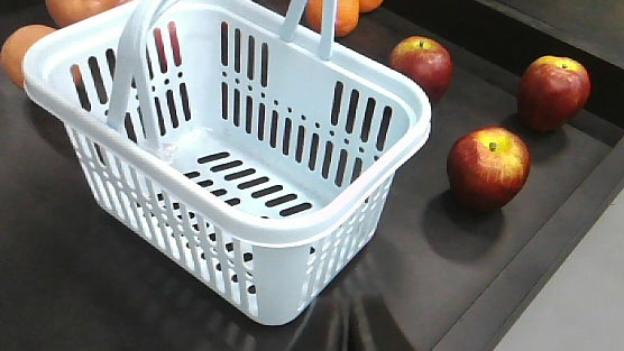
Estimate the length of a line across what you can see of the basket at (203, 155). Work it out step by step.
Actual size ≈ 24.5 cm
Edge pixels: (111, 213), (365, 57)
Apparent size = √((365 - 111)² + (213 - 57)²) = 298 px
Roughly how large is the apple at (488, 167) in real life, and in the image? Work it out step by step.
Actual size ≈ 7.9 cm
Edge pixels: (488, 126), (488, 210)
Apparent size = 210 - 126 = 84 px
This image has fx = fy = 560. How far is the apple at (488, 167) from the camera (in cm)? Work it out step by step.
Depth = focal length · actual size / apparent size = 560 · 7.9 / 84 = 52.7 cm
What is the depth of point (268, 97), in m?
0.518
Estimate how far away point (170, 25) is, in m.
0.489
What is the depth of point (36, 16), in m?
0.707
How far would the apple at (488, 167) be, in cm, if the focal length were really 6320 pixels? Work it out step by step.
Depth = focal length · actual size / apparent size = 6320 · 7.9 / 84 = 594.4 cm
